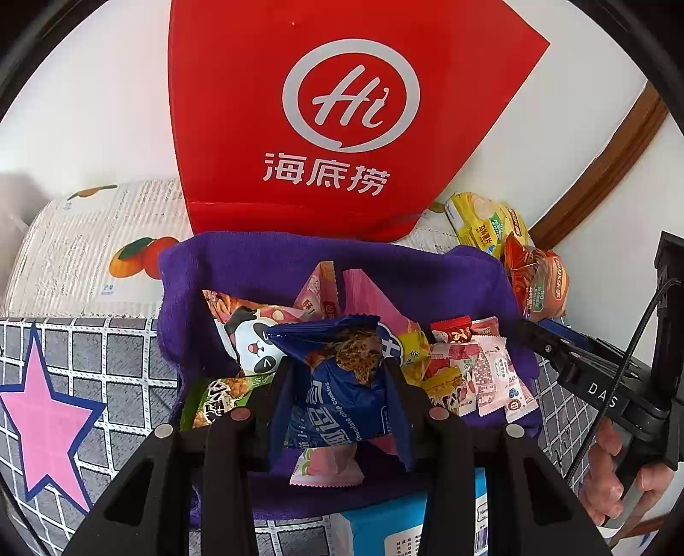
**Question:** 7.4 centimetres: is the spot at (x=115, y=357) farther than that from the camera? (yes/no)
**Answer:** Yes

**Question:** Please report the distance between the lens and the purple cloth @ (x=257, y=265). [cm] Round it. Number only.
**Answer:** 21

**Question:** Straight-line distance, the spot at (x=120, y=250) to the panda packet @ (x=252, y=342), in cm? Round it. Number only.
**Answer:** 19

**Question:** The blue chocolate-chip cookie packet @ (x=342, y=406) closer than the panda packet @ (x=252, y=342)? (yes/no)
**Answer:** Yes

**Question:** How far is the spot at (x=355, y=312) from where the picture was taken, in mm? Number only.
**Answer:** 159

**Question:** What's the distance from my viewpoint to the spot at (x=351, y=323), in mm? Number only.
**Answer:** 115

